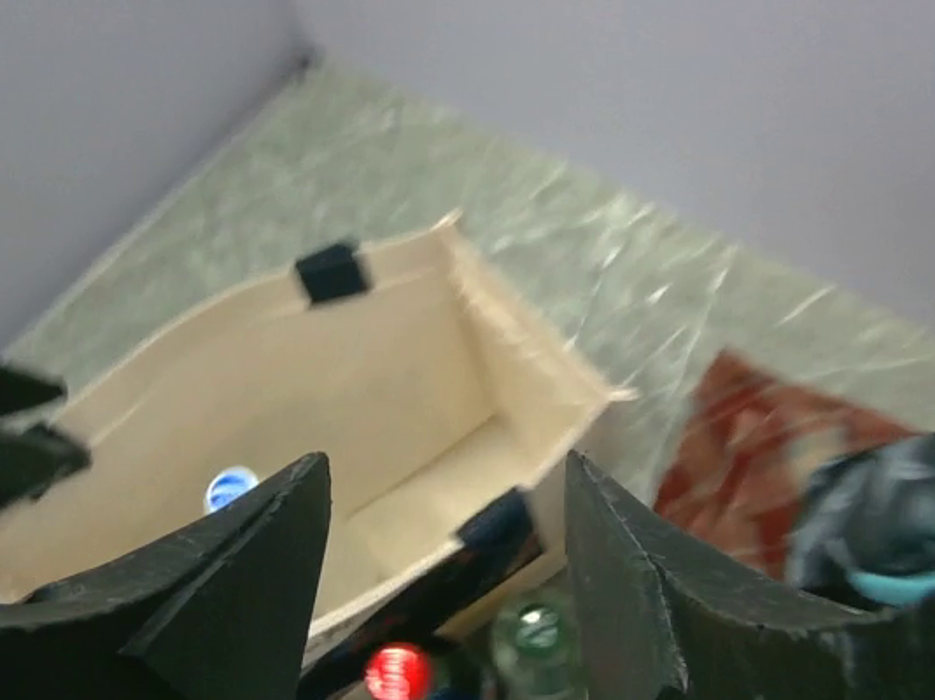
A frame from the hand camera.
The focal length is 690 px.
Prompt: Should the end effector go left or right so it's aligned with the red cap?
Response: Left.

